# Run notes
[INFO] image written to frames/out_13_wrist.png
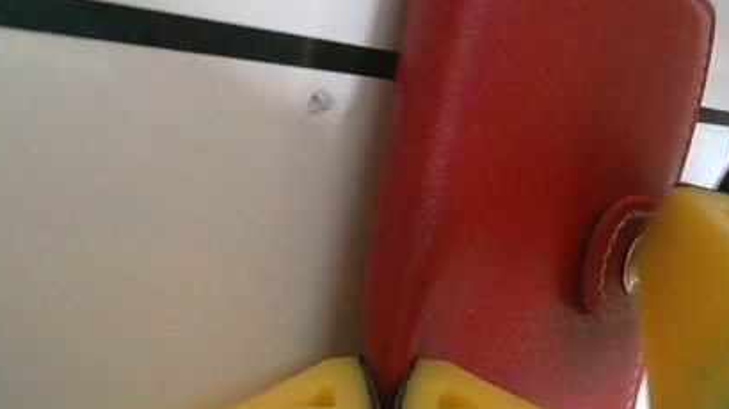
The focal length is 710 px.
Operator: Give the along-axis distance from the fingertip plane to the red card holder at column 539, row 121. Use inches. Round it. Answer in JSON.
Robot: {"answer_in": 1}
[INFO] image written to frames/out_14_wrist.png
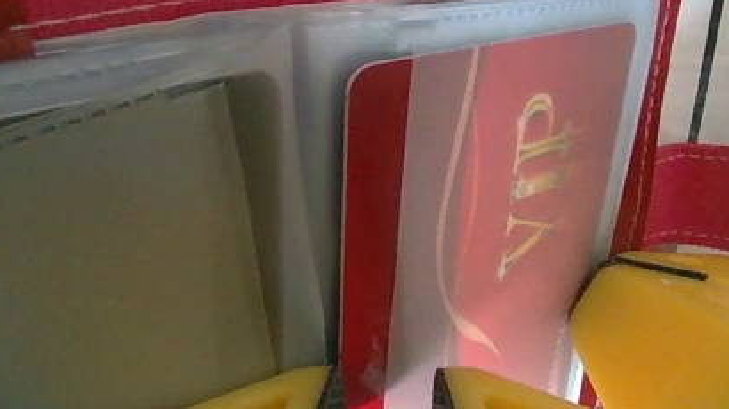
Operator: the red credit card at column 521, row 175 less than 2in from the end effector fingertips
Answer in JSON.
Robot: {"answer": true}
